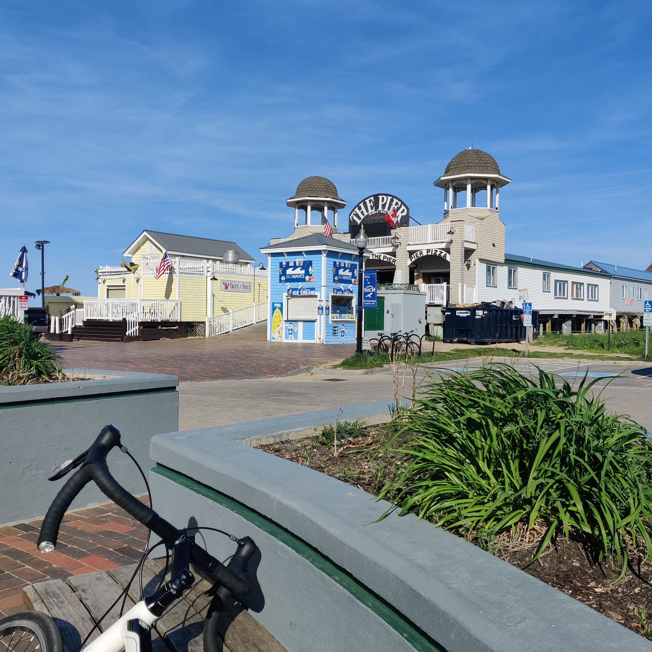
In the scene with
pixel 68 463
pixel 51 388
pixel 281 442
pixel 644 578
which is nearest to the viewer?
pixel 68 463

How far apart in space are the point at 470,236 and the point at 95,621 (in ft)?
109

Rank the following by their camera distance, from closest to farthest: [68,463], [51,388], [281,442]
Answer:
[68,463] → [281,442] → [51,388]

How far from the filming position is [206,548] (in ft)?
10.1

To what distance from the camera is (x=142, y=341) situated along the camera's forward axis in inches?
1157

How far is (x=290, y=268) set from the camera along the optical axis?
29359 mm

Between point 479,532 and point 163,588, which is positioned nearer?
point 163,588

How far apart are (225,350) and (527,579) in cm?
2197

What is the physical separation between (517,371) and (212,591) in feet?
6.37

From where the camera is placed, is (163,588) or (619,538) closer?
(163,588)

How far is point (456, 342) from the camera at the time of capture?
3006 centimetres

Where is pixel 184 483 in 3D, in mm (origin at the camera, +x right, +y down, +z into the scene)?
(-745, 830, 3246)

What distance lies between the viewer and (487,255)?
114 ft

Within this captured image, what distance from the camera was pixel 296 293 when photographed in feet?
95.0

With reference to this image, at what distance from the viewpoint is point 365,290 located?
2148cm

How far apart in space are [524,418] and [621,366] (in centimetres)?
1811

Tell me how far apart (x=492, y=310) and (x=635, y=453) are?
1105 inches

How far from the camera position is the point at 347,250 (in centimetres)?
2933

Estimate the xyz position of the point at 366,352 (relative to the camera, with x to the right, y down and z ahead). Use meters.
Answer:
(1.31, 0.87, 20.19)

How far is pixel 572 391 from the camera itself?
2.92m

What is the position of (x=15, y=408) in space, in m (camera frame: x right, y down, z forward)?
(-2.34, 0.62, 4.64)

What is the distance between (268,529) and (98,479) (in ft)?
3.56

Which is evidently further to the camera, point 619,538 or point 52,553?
point 52,553
